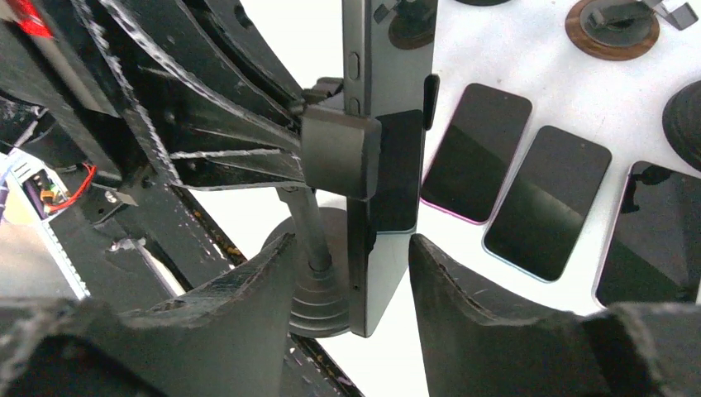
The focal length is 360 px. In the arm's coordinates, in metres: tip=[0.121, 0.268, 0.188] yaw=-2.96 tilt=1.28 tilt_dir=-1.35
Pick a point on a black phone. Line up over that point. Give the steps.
Black phone: pixel (650, 273)
Spot straight below the gripper: (351, 241)
Offset right in the image ≈ 0.227 m
Offset up in the image ≈ 0.013 m, ignoring height (the point only appears below the landing spot because of the viewpoint)
Image right, in the arm's axes = (cos(yaw), sin(yaw)) = (cos(-2.96), sin(-2.96)) = (-0.984, -0.181)
Image up, in the arm's axes = (-sin(yaw), cos(yaw)) = (0.181, -0.984)
Move = offset right * image right + offset up * image up = 0.227 * (-0.984, -0.181) + 0.013 * (0.181, -0.984) = (-0.221, -0.054) m
Target = tip + move = (0.121, 0.268) + (-0.221, -0.054) = (-0.100, 0.214) m
Length of the move = sqrt((-0.221)^2 + (-0.054)^2) = 0.228 m
Lined up to begin with (within 0.02 m)? 0.228 >= 0.02, so no
